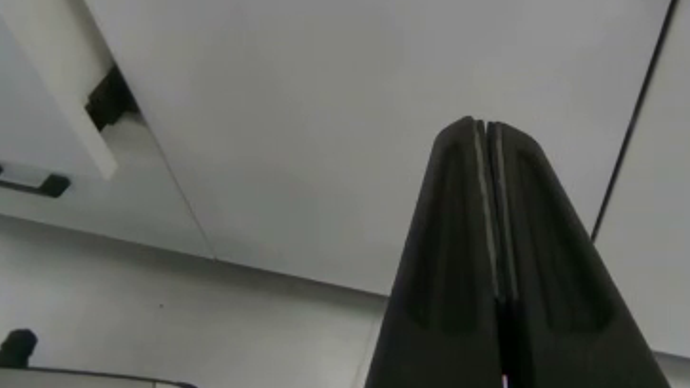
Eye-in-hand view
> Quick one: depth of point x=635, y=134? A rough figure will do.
Point x=635, y=134 appears at a camera distance of 41 cm.
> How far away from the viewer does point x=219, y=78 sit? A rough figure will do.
Looking through the camera, point x=219, y=78 is about 49 cm away.
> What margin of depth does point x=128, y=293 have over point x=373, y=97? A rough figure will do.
The offset in depth of point x=128, y=293 relative to point x=373, y=97 is 36 cm.
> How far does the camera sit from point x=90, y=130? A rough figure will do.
The distance from the camera to point x=90, y=130 is 54 cm.
